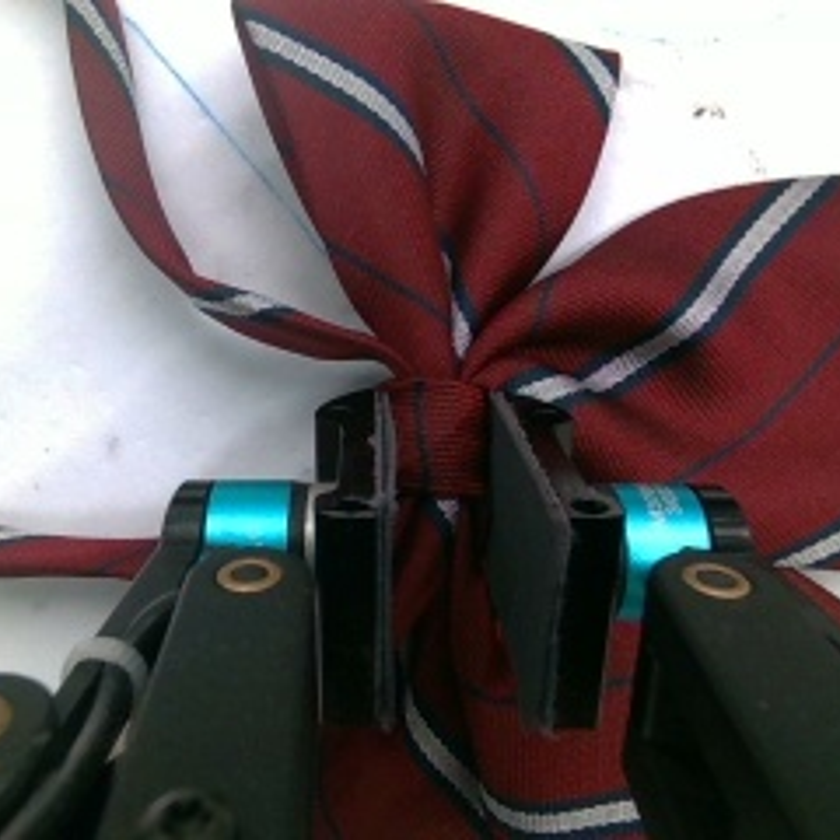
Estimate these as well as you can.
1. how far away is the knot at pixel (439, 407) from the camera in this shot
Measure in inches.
approximately 3.5 inches
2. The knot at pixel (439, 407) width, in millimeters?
approximately 11 millimeters
